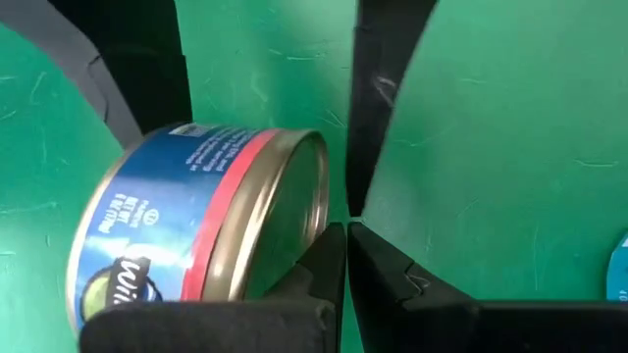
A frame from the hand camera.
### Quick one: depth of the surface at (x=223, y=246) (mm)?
about 62 millimetres

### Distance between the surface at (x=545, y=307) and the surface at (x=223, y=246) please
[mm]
about 51 millimetres

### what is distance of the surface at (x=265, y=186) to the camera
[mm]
about 68 millimetres

